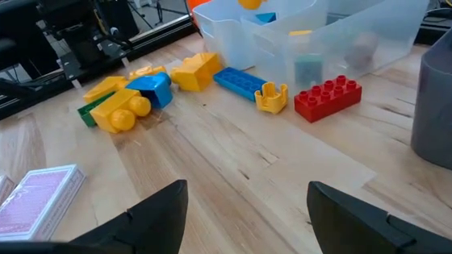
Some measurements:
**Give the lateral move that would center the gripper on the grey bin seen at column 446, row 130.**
0.146 m right

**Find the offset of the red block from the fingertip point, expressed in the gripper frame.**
0.101 m right / 0.007 m up / 0.179 m forward

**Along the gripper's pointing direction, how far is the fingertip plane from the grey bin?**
about 0.080 m

